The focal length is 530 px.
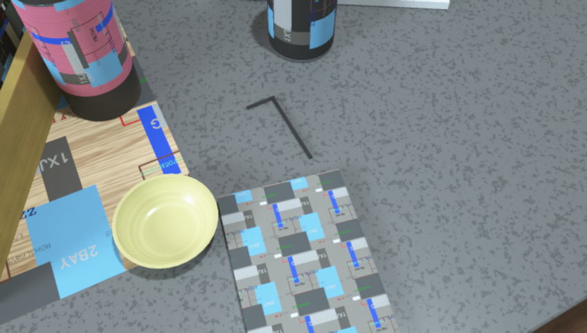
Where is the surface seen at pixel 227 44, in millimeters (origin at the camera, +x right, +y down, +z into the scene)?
(-75, -138, 604)

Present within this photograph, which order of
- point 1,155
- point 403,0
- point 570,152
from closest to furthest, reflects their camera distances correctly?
1. point 1,155
2. point 570,152
3. point 403,0

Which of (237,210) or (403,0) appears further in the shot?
(403,0)

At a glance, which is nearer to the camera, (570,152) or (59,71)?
(59,71)

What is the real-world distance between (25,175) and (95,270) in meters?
0.117

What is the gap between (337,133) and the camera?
0.538 metres

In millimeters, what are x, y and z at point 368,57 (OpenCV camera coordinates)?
(84, -121, 594)

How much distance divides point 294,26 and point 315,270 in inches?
9.84

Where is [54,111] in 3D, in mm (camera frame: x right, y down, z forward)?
(-245, -56, 546)

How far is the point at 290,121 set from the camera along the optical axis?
546 millimetres

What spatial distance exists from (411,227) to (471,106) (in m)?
0.161

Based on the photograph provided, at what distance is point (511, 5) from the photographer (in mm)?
642

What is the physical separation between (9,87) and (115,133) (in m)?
0.104

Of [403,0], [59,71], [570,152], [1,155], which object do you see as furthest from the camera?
[403,0]

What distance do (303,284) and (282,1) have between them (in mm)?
273

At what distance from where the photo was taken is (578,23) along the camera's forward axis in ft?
2.056

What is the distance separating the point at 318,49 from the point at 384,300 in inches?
10.99

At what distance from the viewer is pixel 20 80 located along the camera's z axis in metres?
0.478

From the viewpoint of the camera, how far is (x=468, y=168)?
0.517 metres

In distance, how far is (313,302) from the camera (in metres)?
0.435

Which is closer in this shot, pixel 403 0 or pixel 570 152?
pixel 570 152

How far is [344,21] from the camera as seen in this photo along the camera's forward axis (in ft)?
2.049

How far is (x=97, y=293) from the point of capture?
0.448 m
